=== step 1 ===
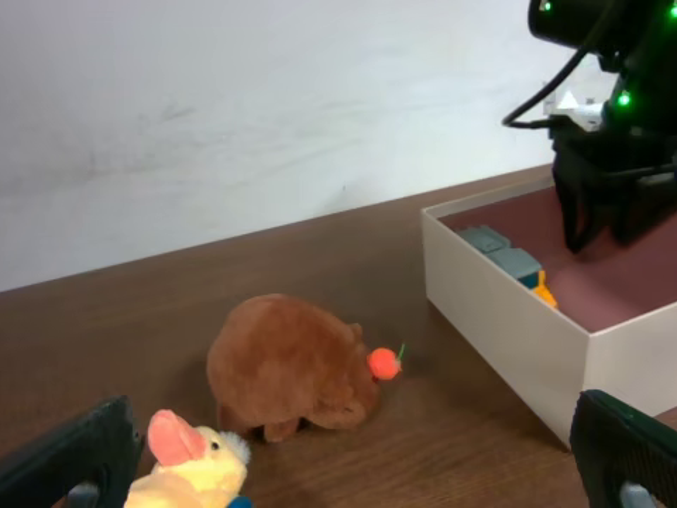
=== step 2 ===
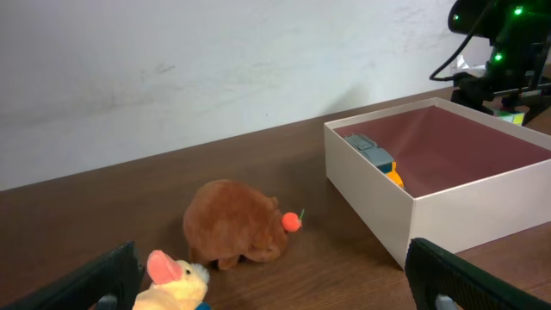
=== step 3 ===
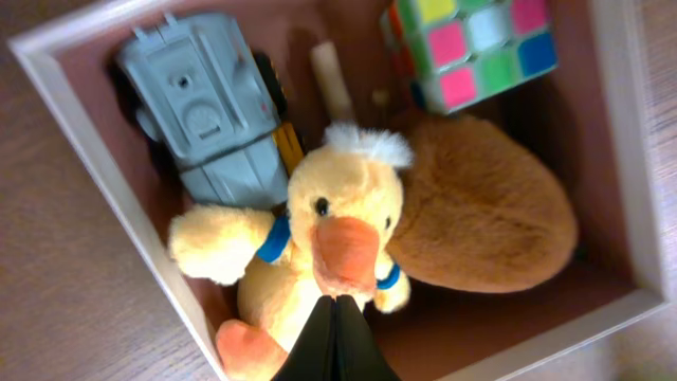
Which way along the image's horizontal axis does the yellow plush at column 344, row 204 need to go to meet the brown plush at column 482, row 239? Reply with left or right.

Right.

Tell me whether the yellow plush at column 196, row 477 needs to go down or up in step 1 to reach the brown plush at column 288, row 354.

Up.

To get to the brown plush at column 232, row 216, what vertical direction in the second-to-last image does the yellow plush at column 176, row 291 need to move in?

Up.

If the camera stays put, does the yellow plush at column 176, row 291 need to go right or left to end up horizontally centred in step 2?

Right.

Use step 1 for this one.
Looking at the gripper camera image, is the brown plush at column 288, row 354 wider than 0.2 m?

No.

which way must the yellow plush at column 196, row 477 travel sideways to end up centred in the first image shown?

Right.

